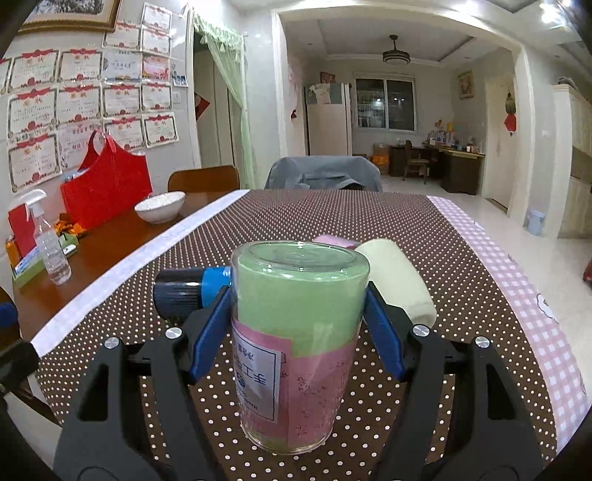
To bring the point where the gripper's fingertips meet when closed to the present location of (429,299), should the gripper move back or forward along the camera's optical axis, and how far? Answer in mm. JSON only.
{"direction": "forward", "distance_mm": 45}

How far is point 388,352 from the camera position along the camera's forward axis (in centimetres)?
7.2

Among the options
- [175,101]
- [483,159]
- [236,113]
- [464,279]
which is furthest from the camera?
[483,159]

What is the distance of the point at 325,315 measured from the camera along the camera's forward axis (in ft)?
0.27

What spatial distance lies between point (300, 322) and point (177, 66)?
1.71 m

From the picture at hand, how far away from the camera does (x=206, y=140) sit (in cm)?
218.2

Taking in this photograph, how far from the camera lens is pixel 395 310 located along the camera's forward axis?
0.286 feet

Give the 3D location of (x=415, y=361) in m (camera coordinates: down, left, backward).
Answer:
(0.045, -0.040, -0.060)

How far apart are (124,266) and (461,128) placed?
5108 millimetres

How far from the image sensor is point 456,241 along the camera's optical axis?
36.3 cm

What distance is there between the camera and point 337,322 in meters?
0.08

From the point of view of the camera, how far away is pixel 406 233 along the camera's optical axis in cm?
41.7

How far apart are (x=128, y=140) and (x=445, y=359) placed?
4.383 ft

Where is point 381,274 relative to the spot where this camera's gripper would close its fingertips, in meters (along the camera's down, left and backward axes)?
(0.007, -0.079, -0.077)

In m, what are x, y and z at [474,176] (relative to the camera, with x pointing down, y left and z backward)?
(-0.879, -2.958, -2.891)

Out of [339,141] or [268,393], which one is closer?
[268,393]

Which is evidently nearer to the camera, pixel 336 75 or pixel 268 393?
pixel 268 393

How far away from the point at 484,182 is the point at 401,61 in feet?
7.84

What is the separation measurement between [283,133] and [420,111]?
3.56 metres

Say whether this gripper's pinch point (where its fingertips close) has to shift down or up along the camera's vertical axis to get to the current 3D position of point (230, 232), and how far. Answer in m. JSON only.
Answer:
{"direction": "up", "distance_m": 0.030}

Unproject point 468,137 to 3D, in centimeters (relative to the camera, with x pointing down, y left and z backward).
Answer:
(-171.3, -319.6, -313.6)

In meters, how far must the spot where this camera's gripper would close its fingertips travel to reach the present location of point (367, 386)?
0.12

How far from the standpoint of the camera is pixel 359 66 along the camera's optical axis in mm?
3806

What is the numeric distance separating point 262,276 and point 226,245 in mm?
362

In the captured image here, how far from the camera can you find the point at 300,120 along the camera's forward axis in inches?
120.79

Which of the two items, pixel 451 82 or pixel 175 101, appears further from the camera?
pixel 451 82

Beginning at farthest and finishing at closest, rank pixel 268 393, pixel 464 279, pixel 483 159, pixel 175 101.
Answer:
pixel 483 159, pixel 175 101, pixel 464 279, pixel 268 393
